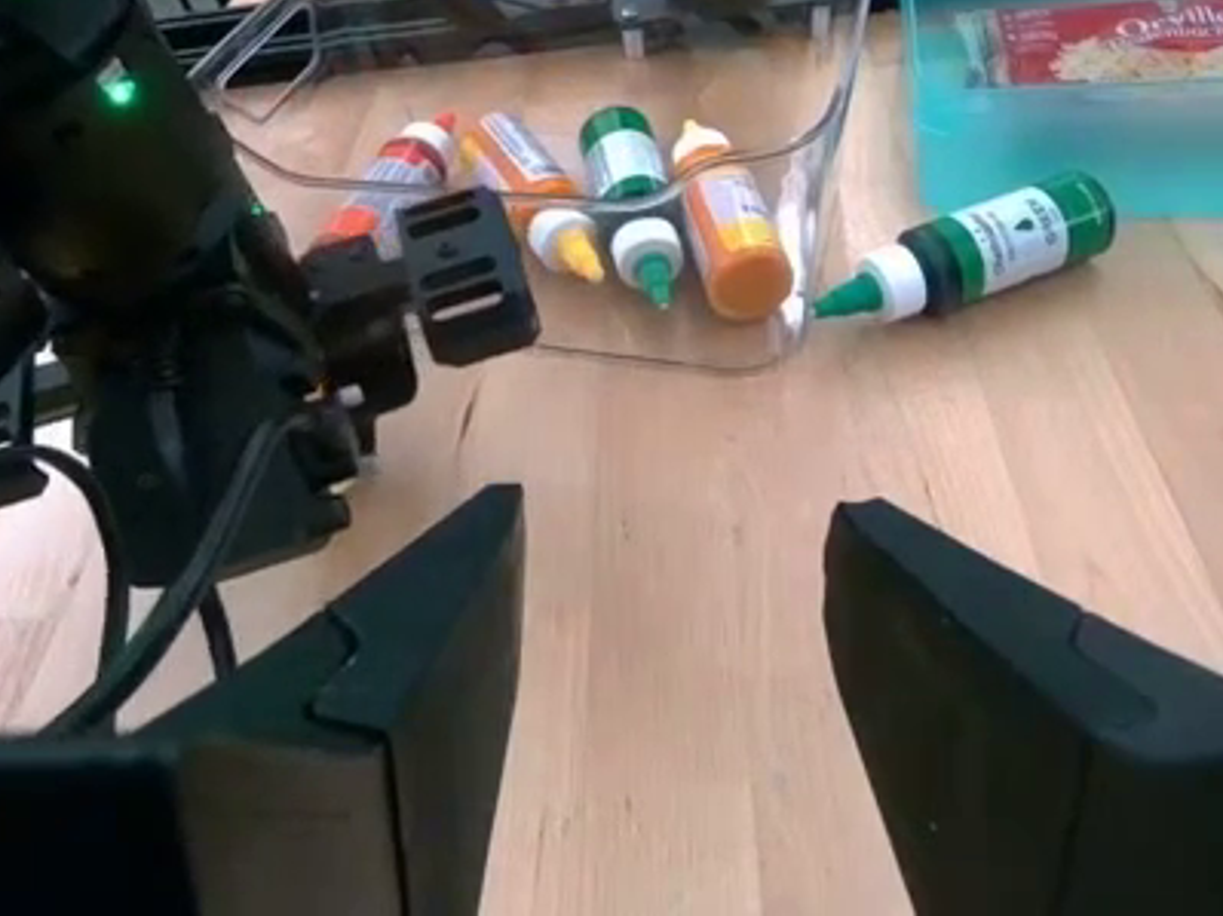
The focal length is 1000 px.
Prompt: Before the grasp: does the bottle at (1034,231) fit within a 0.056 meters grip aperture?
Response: yes

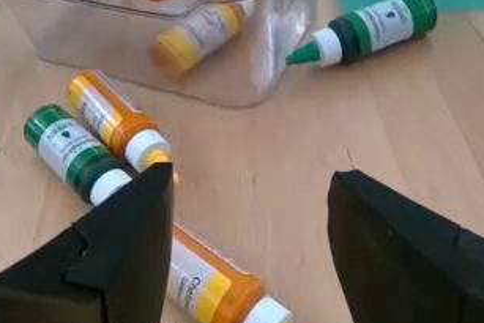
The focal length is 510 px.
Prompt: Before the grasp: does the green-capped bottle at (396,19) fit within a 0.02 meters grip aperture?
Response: no

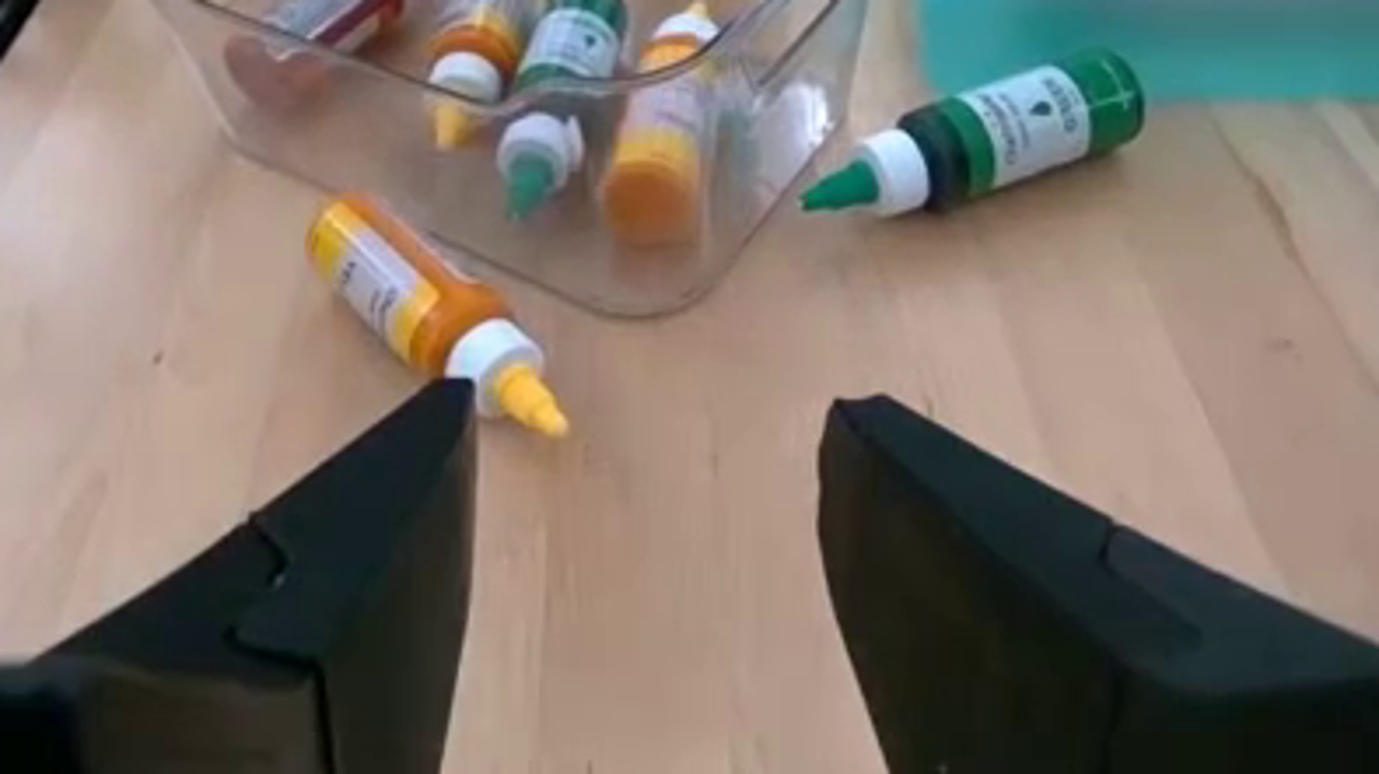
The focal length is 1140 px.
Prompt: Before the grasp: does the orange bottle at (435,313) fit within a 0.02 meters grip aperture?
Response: no

